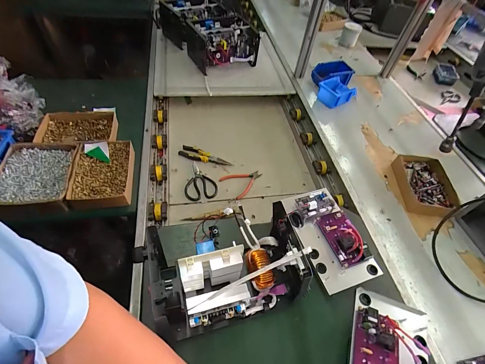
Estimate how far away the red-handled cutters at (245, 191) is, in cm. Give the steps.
Endpoints: (235, 198), (261, 174)
Actual size ~ 12.4 cm
Size in the image = sqrt((261 - 235)**2 + (198 - 174)**2) = 35 px
Focal length ~ 270 px
Depth = focal length * actual size / size in the image = 270 * 12.4 / 35 = 95.7 cm
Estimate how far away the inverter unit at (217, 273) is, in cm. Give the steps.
Endpoints: (147, 287), (311, 248)
Actual size ~ 32.9 cm
Size in the image = sqrt((311 - 147)**2 + (287 - 248)**2) = 169 px
Depth = focal length * actual size / size in the image = 270 * 32.9 / 169 = 52.6 cm
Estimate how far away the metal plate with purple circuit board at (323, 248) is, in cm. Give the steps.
Endpoints: (307, 193), (357, 285)
Actual size ~ 25.8 cm
Size in the image = sqrt((357 - 307)**2 + (285 - 193)**2) = 105 px
Depth = focal length * actual size / size in the image = 270 * 25.8 / 105 = 66.3 cm
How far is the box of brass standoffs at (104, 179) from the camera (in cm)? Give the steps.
Endpoints: (69, 179), (133, 179)
Actual size ~ 18.3 cm
Size in the image = 133 - 69 = 64 px
Depth = focal length * actual size / size in the image = 270 * 18.3 / 64 = 77.2 cm
